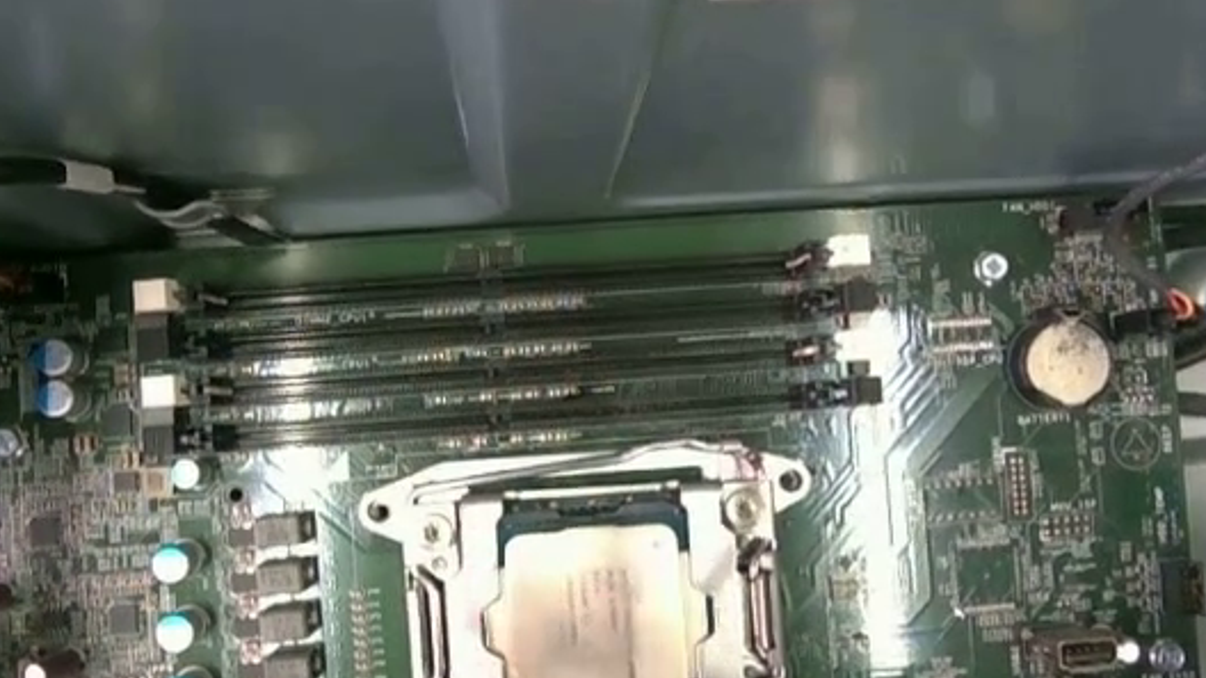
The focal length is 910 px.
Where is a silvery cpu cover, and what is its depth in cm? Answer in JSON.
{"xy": [476, 626], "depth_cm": 19.9}
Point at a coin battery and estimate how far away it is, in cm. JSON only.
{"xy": [1058, 359], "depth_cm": 20.8}
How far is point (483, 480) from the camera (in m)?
0.203
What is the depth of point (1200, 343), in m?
0.224
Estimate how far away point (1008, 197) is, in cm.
21.5
